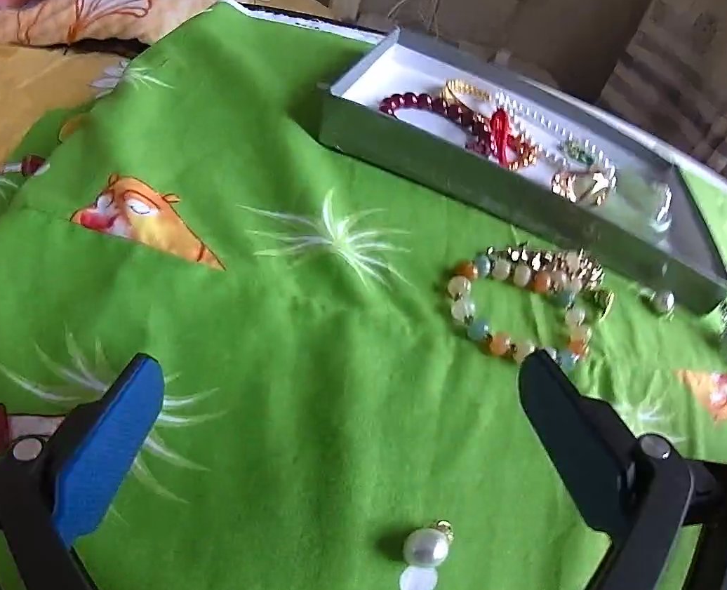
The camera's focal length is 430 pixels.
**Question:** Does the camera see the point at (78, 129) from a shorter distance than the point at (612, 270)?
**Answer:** yes

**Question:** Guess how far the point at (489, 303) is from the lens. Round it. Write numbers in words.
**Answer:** nineteen centimetres

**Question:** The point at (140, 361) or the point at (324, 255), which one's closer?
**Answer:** the point at (140, 361)

